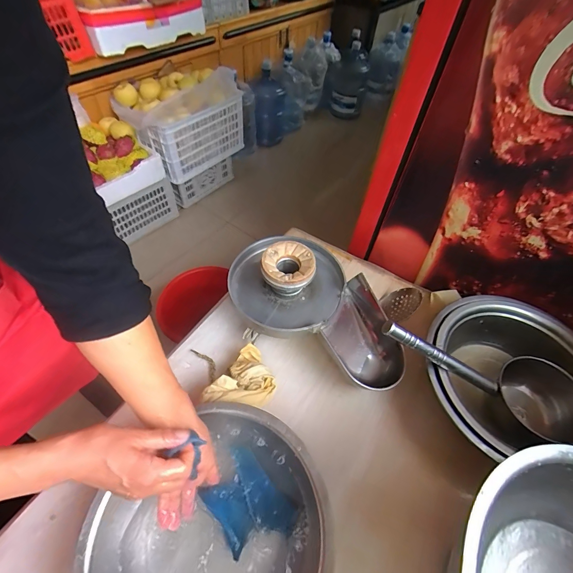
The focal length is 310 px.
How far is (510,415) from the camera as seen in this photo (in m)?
0.527

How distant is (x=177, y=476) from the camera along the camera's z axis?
0.340 m

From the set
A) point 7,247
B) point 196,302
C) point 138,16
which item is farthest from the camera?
point 138,16

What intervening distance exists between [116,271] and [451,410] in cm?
52.8

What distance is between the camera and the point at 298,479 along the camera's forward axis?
46.9 cm

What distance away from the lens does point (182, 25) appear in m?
1.367

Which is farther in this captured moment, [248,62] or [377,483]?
[248,62]

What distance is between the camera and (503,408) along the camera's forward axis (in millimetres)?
538

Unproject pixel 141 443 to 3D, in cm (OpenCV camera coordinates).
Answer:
(-15.7, 17.0, 33.8)

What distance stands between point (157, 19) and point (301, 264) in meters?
1.332

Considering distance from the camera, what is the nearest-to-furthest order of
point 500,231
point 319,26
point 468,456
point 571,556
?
1. point 571,556
2. point 468,456
3. point 500,231
4. point 319,26

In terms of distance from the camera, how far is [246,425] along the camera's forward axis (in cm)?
51.8

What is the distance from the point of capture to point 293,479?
48.9 cm

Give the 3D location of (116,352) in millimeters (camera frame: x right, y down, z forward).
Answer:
(-178, 69, 328)

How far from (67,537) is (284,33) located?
2.395m

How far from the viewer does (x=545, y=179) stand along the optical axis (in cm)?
52.7

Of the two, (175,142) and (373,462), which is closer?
(373,462)

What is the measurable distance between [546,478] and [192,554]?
458 millimetres

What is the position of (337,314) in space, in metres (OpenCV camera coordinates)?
(0.105, 0.058, 0.648)

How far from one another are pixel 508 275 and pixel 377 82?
93.53 inches

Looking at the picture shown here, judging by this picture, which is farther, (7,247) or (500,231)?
(500,231)

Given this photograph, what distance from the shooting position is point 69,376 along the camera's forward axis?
54.7cm

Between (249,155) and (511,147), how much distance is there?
1.530 metres
